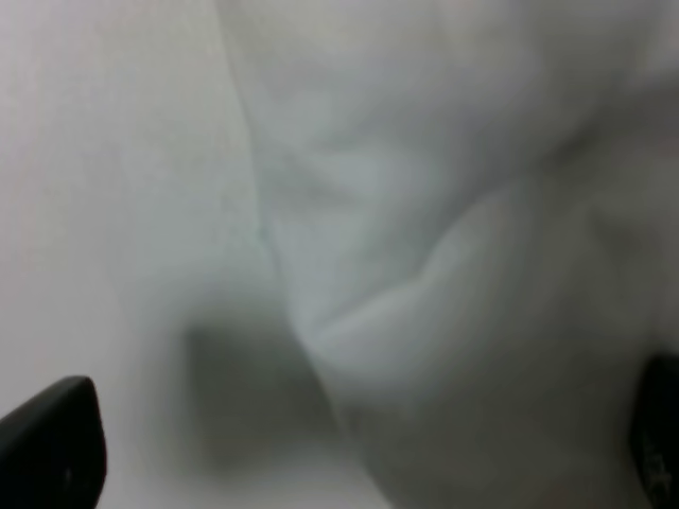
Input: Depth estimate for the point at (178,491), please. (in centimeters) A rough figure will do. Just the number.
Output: 16
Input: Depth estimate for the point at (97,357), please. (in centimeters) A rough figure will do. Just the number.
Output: 15
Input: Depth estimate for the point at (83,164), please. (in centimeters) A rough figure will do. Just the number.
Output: 14
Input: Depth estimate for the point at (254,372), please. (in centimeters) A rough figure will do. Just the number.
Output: 16
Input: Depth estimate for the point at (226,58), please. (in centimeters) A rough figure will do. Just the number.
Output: 14
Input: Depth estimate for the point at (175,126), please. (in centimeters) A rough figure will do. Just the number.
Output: 14
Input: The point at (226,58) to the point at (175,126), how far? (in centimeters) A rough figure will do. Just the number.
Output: 2
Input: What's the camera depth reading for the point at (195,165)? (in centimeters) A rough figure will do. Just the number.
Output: 15
